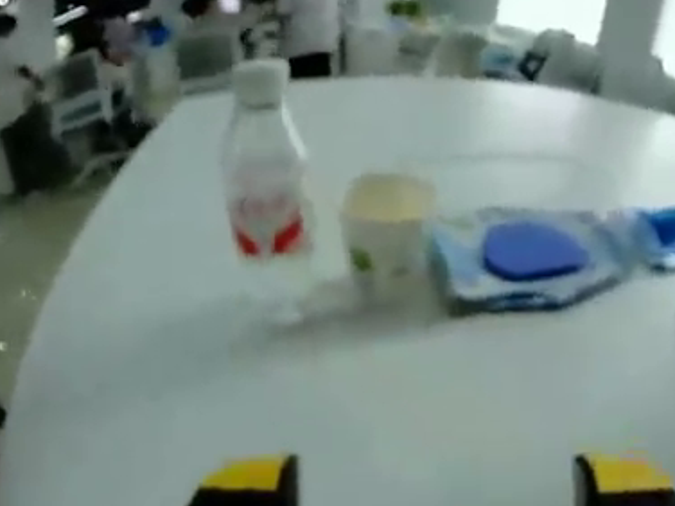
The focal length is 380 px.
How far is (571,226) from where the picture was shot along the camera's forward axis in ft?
1.105

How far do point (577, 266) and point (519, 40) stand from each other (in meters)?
3.416

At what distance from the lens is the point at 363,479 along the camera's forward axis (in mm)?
177

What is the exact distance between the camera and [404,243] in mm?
251

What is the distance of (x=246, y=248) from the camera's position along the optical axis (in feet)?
0.764

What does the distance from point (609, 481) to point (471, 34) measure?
349.3 centimetres

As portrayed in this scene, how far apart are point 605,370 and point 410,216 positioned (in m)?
0.178

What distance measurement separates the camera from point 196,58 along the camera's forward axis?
76.26 inches

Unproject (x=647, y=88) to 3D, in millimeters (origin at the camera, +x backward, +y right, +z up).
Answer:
(-1155, 1273, 798)

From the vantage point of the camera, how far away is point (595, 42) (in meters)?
2.409

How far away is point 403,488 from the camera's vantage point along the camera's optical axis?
0.170m

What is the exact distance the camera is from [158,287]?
1.041 ft

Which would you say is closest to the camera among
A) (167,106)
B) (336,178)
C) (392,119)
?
(336,178)

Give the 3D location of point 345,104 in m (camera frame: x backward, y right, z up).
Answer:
(-0.734, 0.004, 0.298)

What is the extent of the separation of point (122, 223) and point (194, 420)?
30.5cm

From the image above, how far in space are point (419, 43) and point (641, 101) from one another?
1862 millimetres

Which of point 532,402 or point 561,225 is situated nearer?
point 532,402

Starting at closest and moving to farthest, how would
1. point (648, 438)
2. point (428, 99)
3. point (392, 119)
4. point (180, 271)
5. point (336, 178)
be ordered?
point (648, 438)
point (180, 271)
point (336, 178)
point (392, 119)
point (428, 99)

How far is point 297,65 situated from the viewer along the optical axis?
236.7 centimetres

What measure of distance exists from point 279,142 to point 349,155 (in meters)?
0.324

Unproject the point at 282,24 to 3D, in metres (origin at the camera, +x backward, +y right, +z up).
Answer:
(-2.183, -0.448, 1.494)

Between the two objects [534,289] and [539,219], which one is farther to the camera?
[539,219]

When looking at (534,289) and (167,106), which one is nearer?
(534,289)
